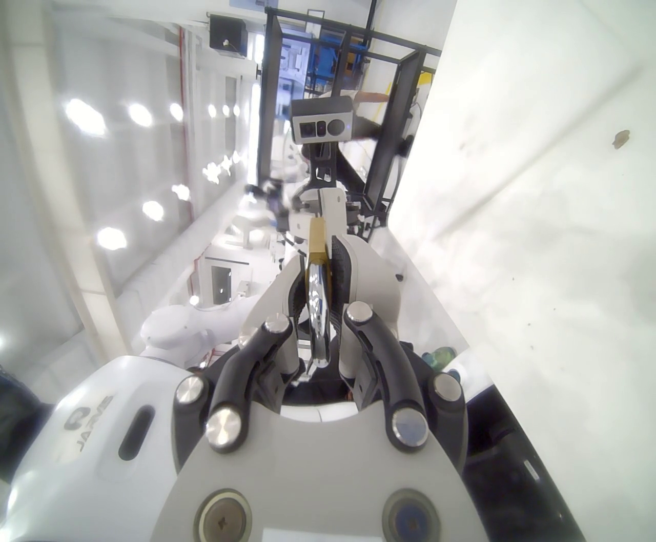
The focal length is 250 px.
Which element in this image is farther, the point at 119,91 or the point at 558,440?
the point at 119,91

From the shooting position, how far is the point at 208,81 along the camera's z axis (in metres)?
4.678

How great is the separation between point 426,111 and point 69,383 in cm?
539.2

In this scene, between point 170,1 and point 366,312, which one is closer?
point 366,312

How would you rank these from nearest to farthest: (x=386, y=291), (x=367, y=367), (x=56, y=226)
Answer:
(x=367, y=367), (x=386, y=291), (x=56, y=226)

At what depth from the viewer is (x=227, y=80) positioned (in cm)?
505.4

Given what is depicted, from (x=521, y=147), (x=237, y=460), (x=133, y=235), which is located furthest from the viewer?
(x=133, y=235)

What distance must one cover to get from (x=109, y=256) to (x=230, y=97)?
4.075 m

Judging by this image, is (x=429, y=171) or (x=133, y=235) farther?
(x=133, y=235)

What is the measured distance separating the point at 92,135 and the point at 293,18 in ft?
11.988

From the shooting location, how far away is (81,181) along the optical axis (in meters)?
3.172

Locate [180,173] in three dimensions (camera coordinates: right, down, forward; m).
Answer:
(-2.782, -1.805, 4.817)

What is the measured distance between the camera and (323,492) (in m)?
0.050

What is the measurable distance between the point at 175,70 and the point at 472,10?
5.493 m

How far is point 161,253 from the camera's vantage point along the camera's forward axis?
484.3 centimetres

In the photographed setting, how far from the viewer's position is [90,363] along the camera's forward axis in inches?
152.70

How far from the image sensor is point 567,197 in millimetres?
203

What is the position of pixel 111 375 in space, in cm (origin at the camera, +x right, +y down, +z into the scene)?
(-32.6, 17.4, 37.1)

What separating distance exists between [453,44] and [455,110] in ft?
0.480

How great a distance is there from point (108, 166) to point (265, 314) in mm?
4819

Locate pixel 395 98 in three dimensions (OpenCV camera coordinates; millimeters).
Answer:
(377, -827, 1194)

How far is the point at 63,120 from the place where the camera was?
273.9cm

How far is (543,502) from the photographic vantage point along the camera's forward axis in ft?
1.433
